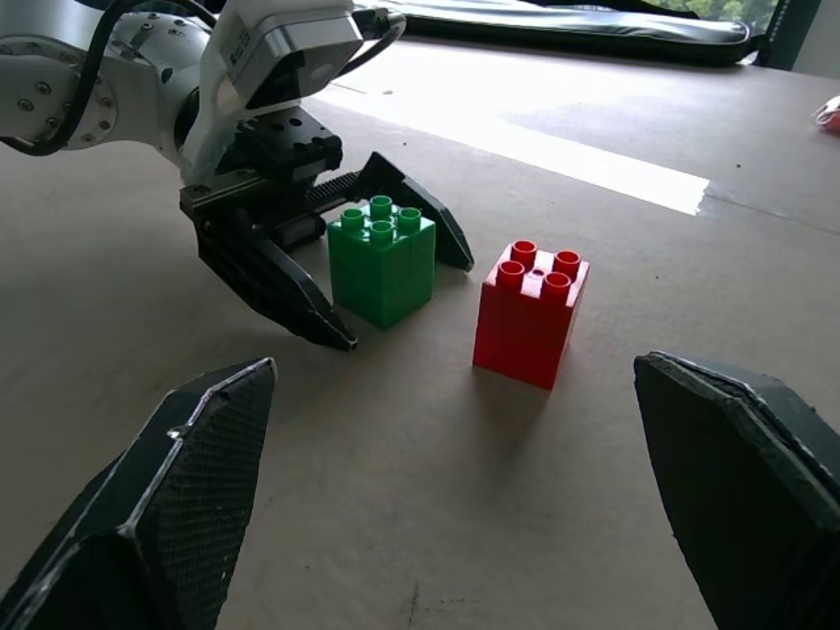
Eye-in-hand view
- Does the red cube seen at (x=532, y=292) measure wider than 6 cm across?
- No
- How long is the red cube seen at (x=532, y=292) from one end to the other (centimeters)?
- I make the red cube seen at (x=532, y=292) about 4.8 cm.
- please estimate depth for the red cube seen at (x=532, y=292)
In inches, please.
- 6.9 in, roughly.
